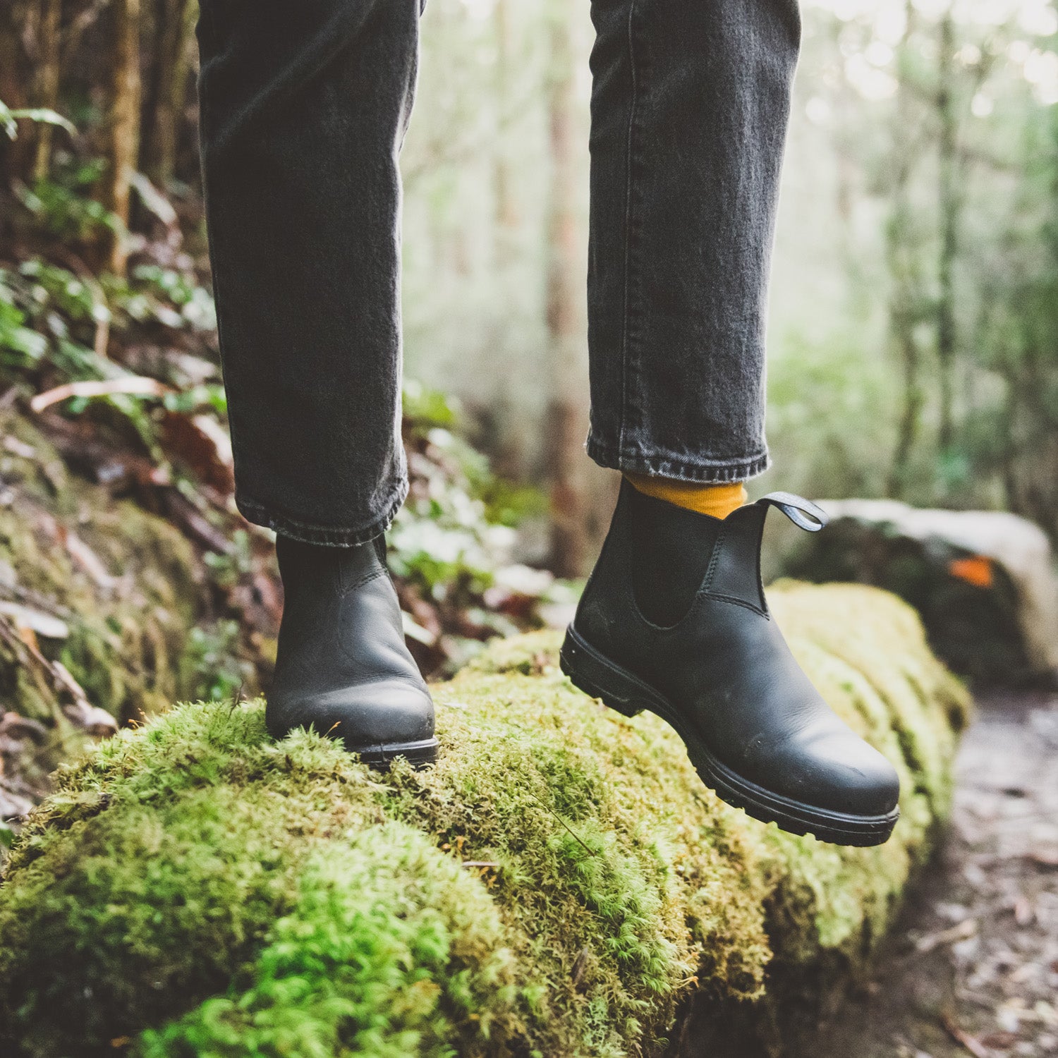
the black leather chelsea boot at [723, 668] len: 29 cm.
the boot toe cap at [361, 714] len: 10 cm.
the yellow ribbed sock camera range: 73 cm.
